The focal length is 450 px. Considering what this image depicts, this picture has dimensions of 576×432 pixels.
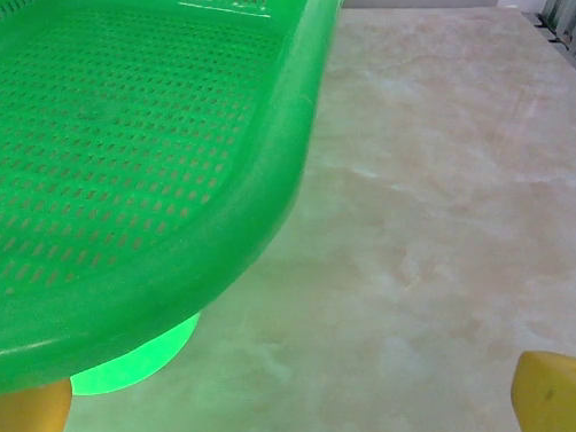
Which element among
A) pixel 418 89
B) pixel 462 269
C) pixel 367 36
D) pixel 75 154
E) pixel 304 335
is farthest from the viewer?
pixel 367 36

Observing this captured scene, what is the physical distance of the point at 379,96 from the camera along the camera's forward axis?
0.306 m

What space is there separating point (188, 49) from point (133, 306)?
28.4 cm

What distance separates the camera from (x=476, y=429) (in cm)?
16.2

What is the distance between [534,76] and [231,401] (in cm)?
31.2

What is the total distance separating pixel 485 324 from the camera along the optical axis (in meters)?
0.190

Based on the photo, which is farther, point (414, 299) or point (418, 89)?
point (418, 89)

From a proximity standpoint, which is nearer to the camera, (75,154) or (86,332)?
(86,332)

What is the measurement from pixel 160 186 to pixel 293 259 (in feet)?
0.259

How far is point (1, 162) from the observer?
23.9 centimetres

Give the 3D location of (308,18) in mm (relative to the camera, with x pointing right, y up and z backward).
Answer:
(7, 65, -147)

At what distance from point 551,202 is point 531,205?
12mm

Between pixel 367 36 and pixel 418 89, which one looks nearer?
pixel 418 89

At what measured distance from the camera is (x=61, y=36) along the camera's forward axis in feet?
1.082

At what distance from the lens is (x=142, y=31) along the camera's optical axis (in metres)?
0.343

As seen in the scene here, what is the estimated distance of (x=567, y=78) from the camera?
328mm

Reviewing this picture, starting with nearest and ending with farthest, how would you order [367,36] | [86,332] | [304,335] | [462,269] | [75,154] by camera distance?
[86,332] → [304,335] → [462,269] → [75,154] → [367,36]

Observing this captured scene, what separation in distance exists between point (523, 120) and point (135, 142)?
0.244 m

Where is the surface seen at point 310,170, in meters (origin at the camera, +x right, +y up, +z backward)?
(0.013, 0.026, -0.253)

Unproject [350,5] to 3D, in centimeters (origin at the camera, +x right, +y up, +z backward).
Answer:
(6.0, 20.3, -42.6)

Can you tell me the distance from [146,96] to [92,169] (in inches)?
2.78

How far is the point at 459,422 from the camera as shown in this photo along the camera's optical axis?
0.536 ft

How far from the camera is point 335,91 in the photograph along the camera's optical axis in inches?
12.15
